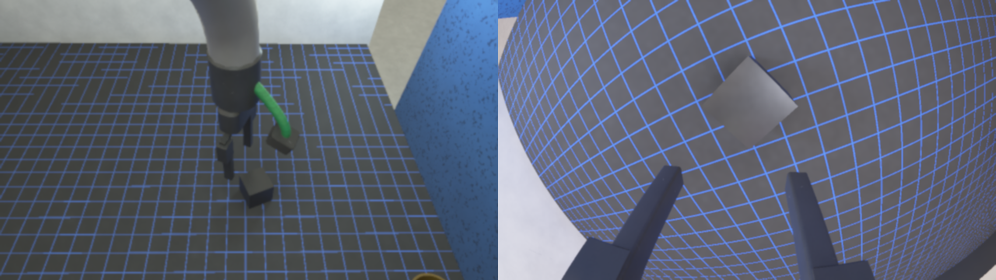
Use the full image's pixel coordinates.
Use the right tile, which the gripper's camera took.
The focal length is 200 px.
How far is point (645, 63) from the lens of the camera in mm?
171

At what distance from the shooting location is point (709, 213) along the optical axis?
24.3 cm

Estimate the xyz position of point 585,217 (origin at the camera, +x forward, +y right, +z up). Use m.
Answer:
(0.293, -0.328, -0.157)

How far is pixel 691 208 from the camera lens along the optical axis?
9.54 inches

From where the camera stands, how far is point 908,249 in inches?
10.68

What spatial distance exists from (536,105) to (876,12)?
1.583 feet

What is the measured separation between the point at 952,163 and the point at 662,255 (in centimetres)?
51.5

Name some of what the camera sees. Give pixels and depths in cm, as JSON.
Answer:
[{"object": "cube", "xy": [750, 103], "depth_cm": 13.4}]

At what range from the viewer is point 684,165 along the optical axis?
21.5 cm

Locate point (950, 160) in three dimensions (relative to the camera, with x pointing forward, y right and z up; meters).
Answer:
(0.187, 0.303, -0.031)

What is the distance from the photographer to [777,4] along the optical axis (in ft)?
0.470

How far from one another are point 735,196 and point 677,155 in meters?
0.081

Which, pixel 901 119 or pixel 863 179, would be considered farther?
pixel 863 179

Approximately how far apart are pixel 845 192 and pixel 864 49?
16.2 cm

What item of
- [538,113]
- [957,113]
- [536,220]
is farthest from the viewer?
[536,220]

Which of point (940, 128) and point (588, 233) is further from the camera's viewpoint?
point (588, 233)

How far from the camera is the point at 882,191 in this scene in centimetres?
21.4

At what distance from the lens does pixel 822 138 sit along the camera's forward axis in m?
0.191
